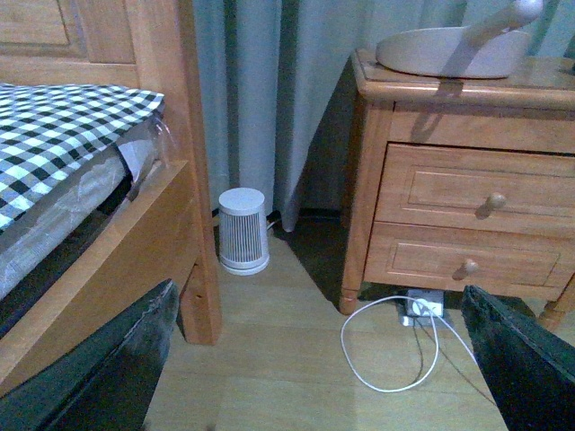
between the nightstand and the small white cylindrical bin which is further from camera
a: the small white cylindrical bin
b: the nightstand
a
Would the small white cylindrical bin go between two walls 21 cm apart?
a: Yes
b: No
a
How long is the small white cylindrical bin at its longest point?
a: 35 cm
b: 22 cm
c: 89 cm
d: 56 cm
b
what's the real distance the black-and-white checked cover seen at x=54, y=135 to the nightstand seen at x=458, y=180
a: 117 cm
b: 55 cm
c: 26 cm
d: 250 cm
b
